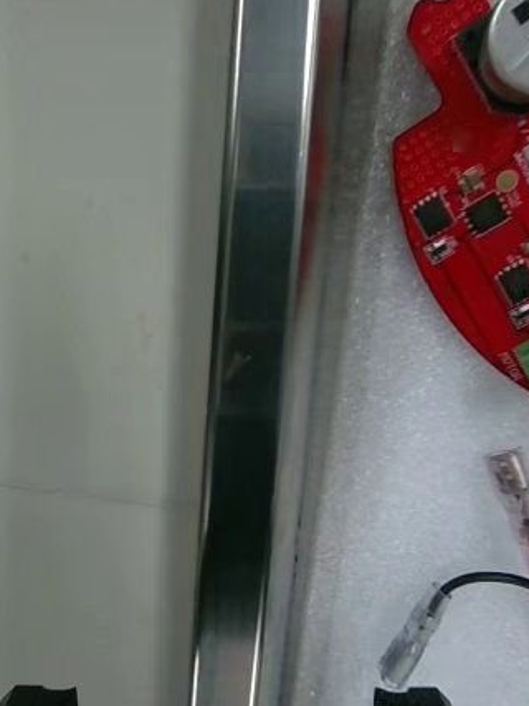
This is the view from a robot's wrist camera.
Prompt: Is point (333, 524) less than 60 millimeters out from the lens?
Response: no

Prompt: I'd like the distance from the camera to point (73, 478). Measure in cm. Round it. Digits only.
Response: 14

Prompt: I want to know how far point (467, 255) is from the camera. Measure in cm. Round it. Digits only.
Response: 12

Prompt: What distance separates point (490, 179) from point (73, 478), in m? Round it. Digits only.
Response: 0.10

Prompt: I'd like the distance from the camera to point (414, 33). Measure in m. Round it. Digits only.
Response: 0.11

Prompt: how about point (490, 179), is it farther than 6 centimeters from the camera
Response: yes

